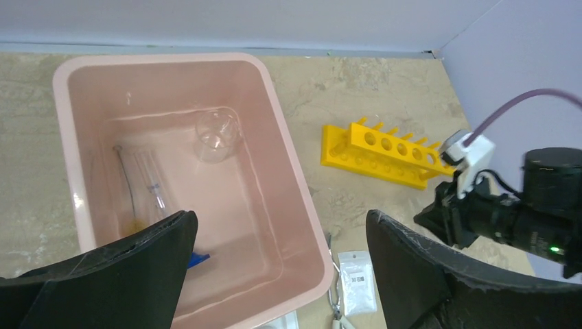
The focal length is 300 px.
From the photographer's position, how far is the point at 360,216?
518 millimetres

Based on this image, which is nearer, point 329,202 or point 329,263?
point 329,263

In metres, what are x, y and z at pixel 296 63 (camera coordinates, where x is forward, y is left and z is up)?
(0.569, -0.003, 0.201)

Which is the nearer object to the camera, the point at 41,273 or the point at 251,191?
the point at 41,273

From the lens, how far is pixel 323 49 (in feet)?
2.024

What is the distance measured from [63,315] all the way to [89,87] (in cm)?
30.2

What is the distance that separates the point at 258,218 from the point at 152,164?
166 millimetres

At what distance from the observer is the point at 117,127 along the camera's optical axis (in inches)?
14.93

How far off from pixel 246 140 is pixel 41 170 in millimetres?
254

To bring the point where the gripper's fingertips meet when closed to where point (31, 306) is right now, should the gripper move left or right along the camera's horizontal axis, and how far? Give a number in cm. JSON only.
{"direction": "left", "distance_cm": 4.2}

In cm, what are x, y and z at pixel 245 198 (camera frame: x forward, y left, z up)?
(44.2, 7.5, -4.6)

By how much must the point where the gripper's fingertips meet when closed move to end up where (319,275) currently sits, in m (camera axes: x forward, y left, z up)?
(0.160, -0.033, -0.089)

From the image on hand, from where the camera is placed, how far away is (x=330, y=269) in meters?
0.308

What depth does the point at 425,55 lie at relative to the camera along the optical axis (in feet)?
2.510

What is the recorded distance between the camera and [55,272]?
0.070 metres

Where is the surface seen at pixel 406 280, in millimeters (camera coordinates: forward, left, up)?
(95, -36, -37)

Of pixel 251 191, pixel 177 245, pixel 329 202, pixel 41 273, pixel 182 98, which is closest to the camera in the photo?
pixel 41 273

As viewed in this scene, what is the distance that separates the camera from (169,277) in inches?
4.53

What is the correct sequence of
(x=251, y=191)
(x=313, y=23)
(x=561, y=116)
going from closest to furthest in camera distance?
(x=251, y=191), (x=313, y=23), (x=561, y=116)

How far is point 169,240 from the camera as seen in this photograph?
11.5cm

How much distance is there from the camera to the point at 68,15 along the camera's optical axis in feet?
1.267

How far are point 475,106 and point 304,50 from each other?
461mm

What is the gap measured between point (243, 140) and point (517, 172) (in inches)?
24.87

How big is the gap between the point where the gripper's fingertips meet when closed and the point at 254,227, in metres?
0.297

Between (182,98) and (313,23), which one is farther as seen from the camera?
(313,23)

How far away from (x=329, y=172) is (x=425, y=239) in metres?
0.420

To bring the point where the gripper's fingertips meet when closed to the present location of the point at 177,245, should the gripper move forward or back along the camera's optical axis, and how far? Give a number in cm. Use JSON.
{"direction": "back", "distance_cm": 2.5}
